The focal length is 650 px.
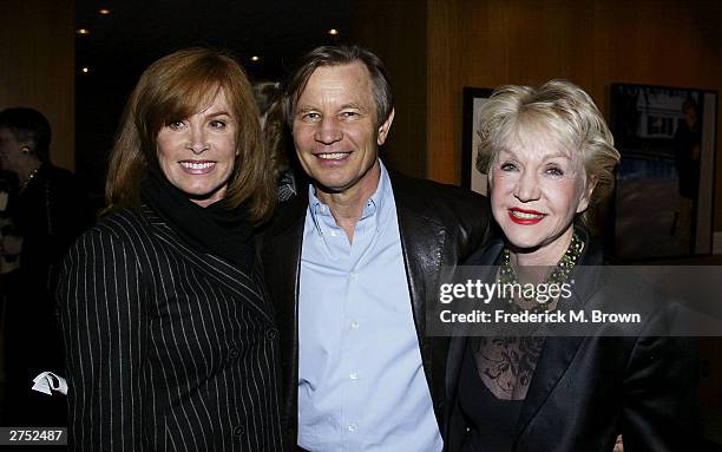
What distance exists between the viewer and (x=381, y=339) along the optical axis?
1567mm

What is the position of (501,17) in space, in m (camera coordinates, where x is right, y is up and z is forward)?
(0.72, 1.07, 3.34)

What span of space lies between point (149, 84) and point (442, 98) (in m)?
2.06

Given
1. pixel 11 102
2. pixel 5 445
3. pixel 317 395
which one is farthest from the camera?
pixel 11 102

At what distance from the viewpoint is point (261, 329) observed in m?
1.42

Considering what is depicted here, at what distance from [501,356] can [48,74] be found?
376 centimetres

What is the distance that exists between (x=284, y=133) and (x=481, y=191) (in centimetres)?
145

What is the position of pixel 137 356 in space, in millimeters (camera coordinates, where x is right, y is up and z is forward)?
(-402, -236, 1171)

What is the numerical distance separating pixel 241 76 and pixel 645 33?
10.1 ft

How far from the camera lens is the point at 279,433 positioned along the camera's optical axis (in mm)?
1478

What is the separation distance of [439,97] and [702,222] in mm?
1909

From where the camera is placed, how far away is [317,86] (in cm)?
163

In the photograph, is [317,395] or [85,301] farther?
[317,395]

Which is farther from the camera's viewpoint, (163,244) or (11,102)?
(11,102)

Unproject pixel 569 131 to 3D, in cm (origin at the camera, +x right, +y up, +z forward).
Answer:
(41, 18, 127)

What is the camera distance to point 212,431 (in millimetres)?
1290

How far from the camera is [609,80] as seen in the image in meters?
3.64

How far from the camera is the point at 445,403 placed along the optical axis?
58.7 inches

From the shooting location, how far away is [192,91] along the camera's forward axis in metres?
1.36

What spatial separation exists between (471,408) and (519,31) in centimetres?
255

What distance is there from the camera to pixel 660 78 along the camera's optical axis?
3.79 meters

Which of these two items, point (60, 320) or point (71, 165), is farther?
point (71, 165)

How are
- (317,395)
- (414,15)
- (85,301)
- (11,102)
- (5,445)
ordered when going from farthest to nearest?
(11,102)
(414,15)
(5,445)
(317,395)
(85,301)
